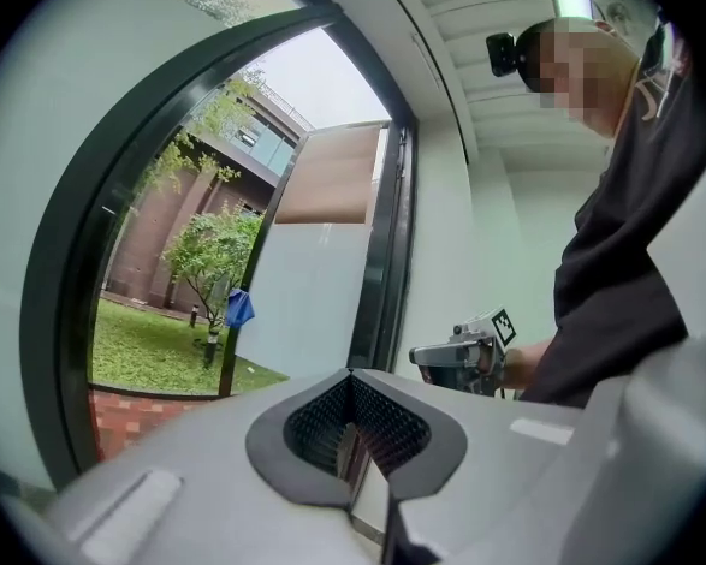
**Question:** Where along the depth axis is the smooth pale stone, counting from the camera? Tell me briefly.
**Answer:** I can't tell, because I don't see any smooth pale stone.

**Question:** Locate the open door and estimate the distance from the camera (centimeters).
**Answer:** 309,260, 90.0 cm

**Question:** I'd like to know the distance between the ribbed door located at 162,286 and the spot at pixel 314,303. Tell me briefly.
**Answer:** I don't see a ribbed door.

